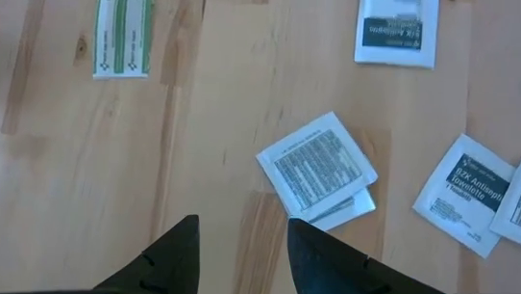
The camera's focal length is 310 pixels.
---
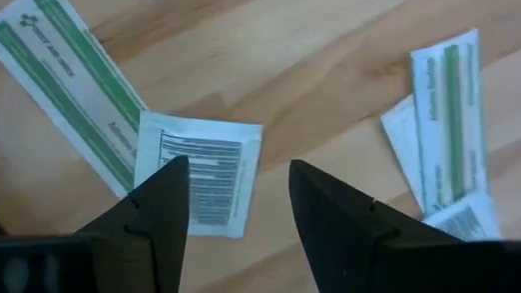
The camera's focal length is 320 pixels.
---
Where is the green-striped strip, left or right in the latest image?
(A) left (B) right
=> (A) left
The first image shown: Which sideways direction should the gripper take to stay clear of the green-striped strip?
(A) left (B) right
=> (B) right
